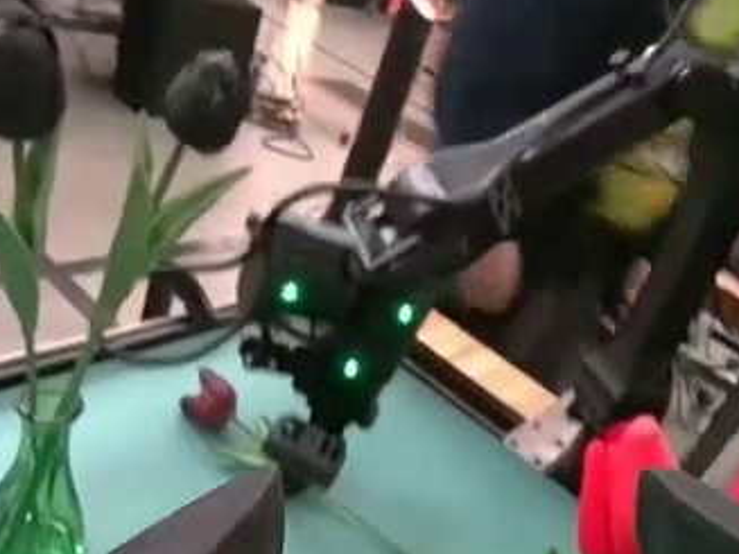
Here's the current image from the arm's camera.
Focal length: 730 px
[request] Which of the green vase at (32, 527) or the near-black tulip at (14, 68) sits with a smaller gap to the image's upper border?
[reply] the near-black tulip
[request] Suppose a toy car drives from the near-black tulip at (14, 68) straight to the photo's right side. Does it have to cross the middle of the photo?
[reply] yes
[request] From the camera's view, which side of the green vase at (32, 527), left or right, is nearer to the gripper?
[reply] right
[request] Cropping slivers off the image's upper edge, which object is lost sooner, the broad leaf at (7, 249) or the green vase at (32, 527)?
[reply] the broad leaf
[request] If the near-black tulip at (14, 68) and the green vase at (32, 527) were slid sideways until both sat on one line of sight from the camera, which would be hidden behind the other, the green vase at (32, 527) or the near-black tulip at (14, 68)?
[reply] the green vase
